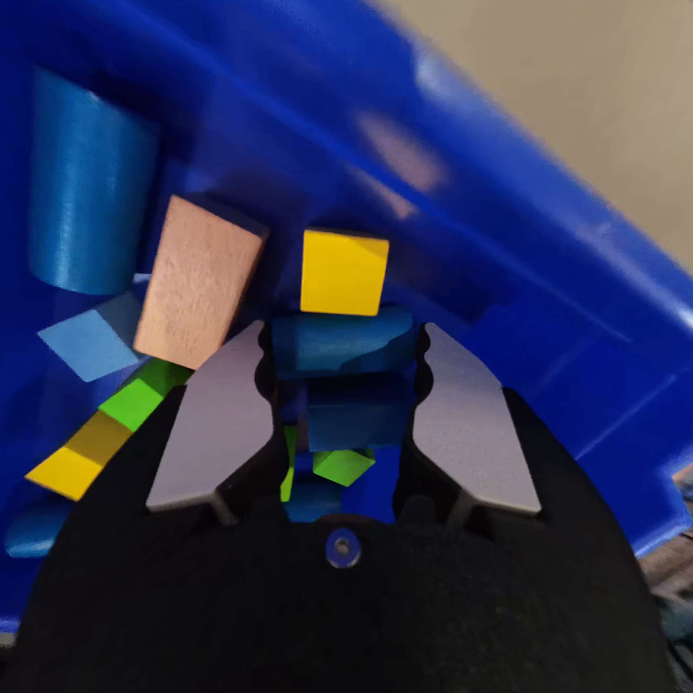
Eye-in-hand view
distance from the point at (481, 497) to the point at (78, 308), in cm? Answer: 17.3
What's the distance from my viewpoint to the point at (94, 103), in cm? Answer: 7.9
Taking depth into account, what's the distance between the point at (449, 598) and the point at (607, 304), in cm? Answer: 6.1
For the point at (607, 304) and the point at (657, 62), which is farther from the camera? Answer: point at (657, 62)
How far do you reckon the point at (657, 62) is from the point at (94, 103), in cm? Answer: 19.7
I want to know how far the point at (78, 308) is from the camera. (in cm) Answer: 13.2
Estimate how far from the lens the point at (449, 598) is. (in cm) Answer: 4.4
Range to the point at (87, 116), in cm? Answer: 7.9
